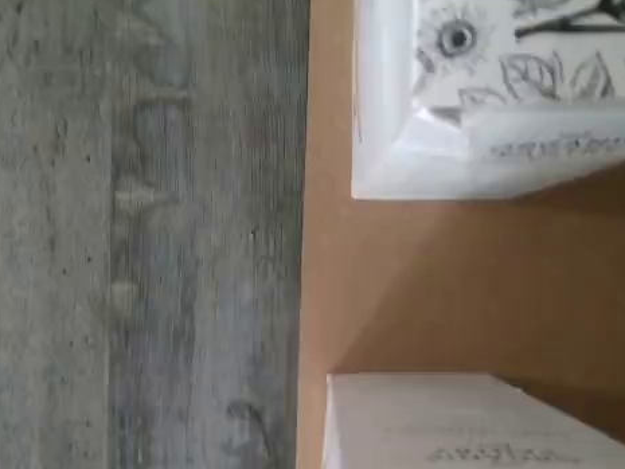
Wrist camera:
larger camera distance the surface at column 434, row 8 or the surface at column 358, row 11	The surface at column 358, row 11.
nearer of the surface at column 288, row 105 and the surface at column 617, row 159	The surface at column 617, row 159.
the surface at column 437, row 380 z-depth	30 centimeters.
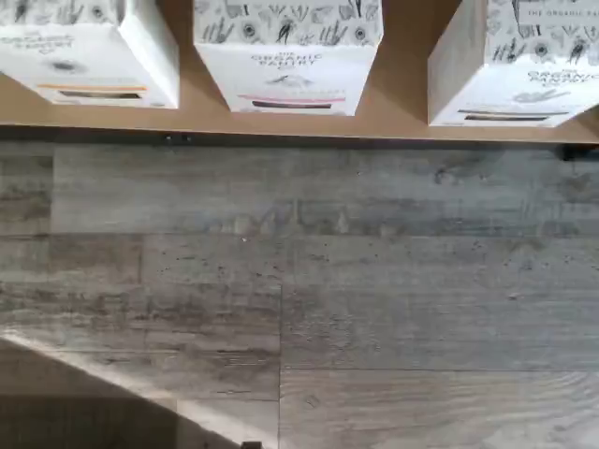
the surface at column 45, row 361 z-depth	60 centimeters.
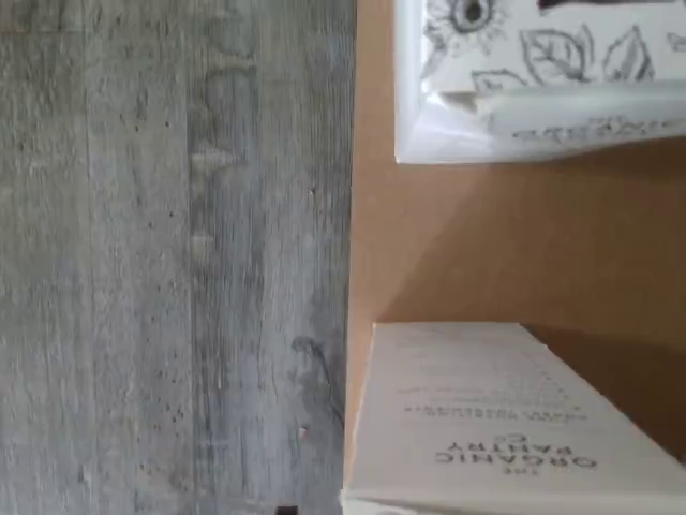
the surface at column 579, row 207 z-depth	28 centimeters.
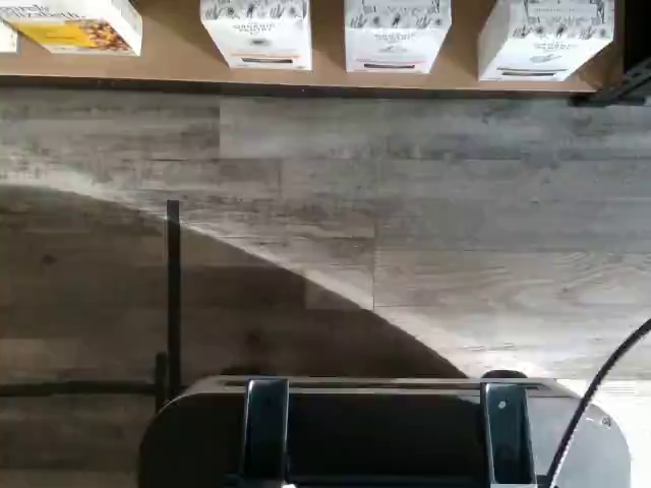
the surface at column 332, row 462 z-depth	58 centimeters.
